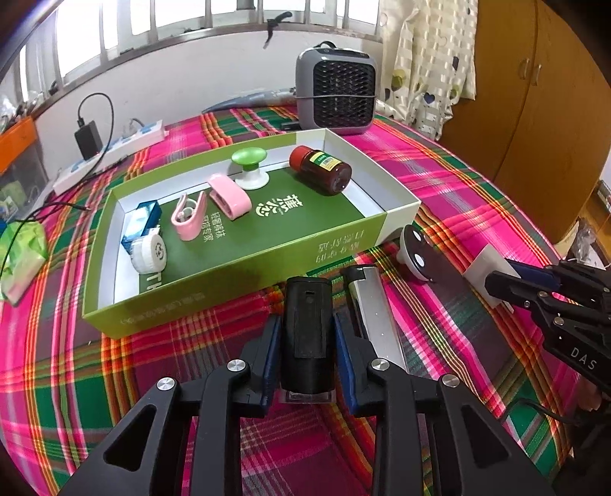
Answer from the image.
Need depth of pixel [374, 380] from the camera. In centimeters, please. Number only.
7.2
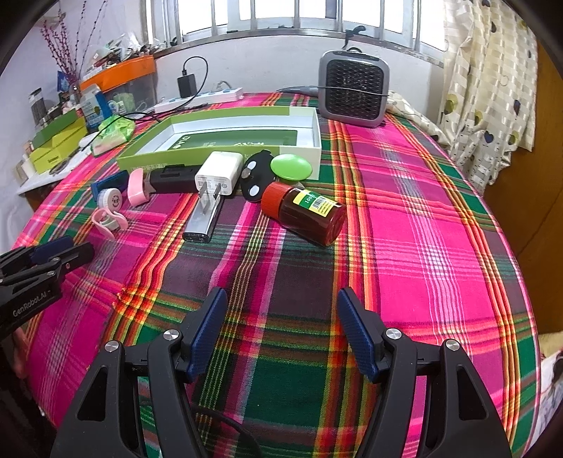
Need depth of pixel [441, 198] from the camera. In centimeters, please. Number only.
19.0
